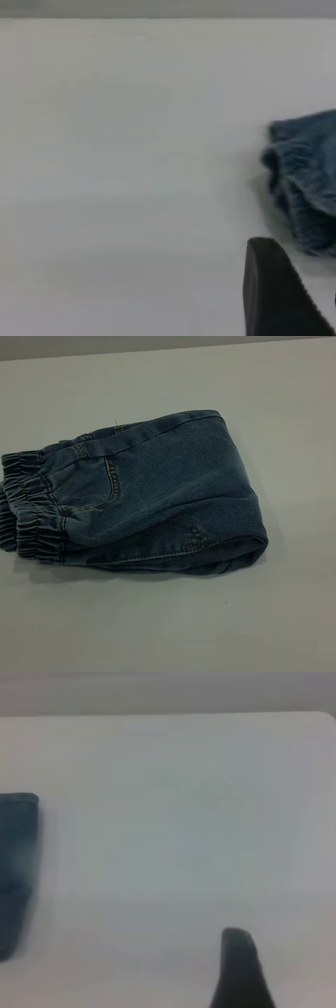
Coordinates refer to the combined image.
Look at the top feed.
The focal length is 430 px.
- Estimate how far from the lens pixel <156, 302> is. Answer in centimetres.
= 42.9
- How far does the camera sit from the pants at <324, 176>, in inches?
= 20.2
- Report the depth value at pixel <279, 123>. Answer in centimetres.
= 57.5
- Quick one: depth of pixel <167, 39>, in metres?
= 0.667
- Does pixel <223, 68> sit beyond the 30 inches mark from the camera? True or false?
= false
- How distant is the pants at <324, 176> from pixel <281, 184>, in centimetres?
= 5.5
